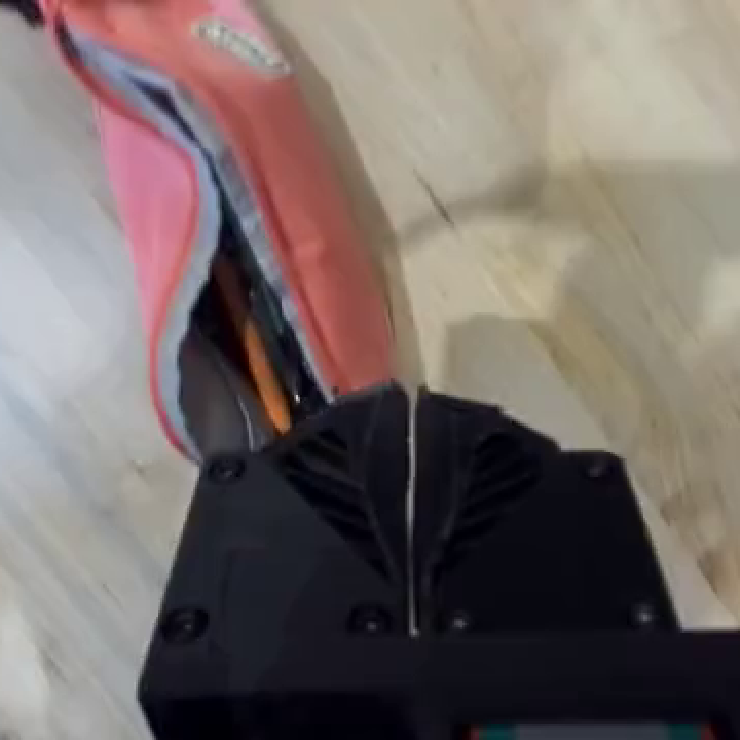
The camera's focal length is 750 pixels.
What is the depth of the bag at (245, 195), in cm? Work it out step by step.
True size ≈ 8.5 cm
Edge pixels: (124, 231), (333, 170)
Size in the image = √((333 - 124)² + (231 - 170)²) = 218 px
Distance = focal length × true size / size in the image = 750 × 8.5 / 218 = 29.2 cm
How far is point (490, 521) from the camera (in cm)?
15.5
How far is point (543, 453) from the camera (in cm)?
16.8
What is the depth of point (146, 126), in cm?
26.8
